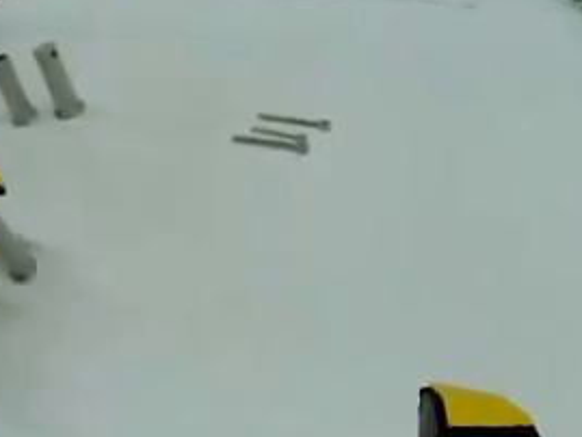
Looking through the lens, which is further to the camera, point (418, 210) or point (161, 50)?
point (161, 50)

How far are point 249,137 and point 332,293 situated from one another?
0.13 meters

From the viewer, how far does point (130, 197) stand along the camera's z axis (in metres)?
0.28

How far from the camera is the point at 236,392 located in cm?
19.6

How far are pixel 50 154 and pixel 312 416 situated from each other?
0.860 ft

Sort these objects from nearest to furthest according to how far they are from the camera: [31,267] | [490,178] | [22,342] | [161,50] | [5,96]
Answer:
[22,342], [31,267], [490,178], [5,96], [161,50]

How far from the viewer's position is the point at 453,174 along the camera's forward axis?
281 millimetres

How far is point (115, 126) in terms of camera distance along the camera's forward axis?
0.33 metres

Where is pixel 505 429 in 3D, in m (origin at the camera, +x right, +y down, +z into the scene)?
(0.052, 0.047, 0.090)

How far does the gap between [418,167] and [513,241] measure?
7.8cm

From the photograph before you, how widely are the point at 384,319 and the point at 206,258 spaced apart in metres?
0.10

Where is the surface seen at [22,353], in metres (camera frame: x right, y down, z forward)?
(-0.135, 0.074, 0.203)

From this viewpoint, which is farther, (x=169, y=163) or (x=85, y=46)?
(x=85, y=46)

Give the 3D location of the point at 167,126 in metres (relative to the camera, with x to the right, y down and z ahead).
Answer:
(-0.089, -0.067, 0.322)

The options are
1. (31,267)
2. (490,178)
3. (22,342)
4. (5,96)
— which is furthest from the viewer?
(5,96)

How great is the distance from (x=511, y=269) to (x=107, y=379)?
218 millimetres

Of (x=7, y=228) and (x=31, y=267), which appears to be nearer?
(x=7, y=228)

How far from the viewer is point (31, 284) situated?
0.23m

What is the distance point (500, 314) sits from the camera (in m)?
0.22

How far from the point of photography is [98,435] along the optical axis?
0.586ft

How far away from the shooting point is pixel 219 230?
0.845 ft

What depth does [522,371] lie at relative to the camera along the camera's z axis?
0.645 feet

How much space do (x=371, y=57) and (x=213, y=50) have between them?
142mm
